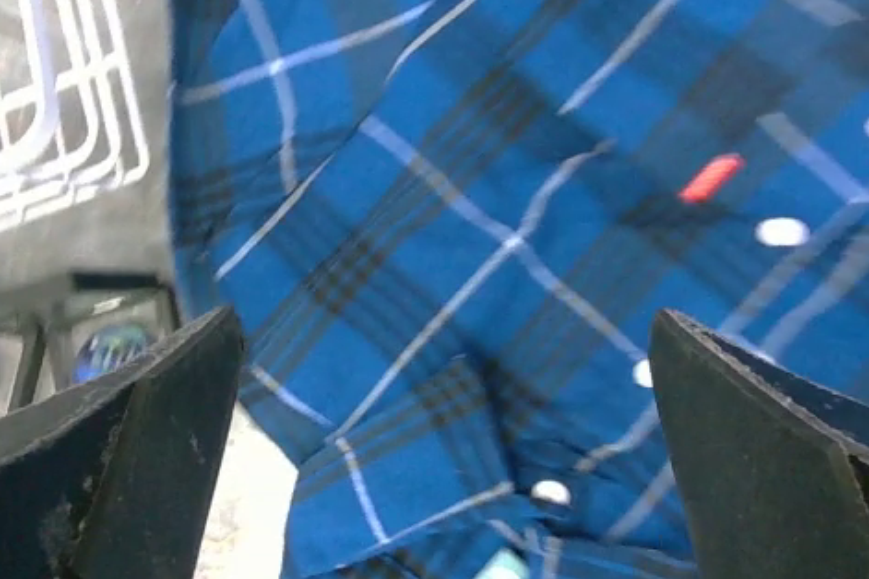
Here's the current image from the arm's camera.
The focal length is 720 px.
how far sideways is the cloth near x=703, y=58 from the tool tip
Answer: Something like 4.7 inches to the right.
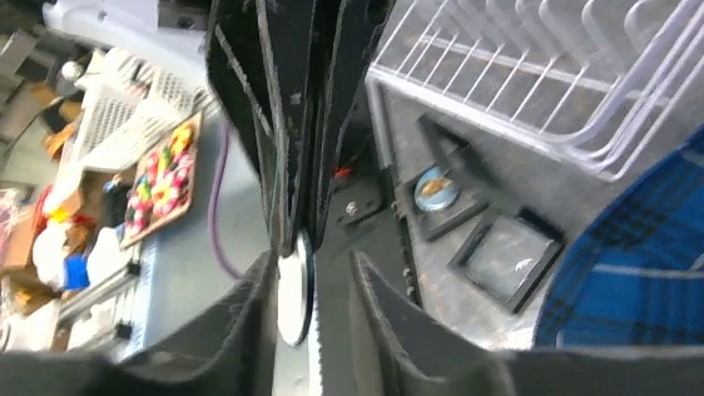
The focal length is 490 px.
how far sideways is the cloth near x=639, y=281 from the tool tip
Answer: Something like 8.4 inches to the right.
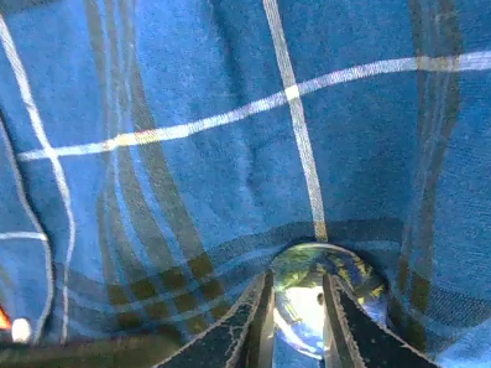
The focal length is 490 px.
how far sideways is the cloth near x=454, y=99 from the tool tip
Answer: Something like 1.1 inches to the right.
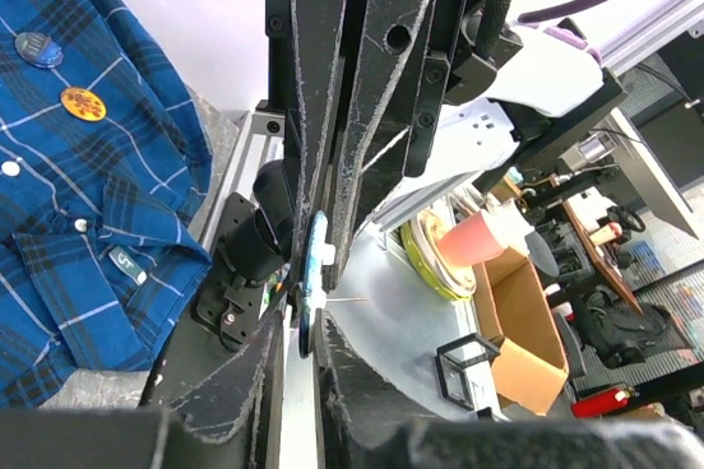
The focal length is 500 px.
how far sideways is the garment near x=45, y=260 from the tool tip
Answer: Something like 7.3 inches to the left.
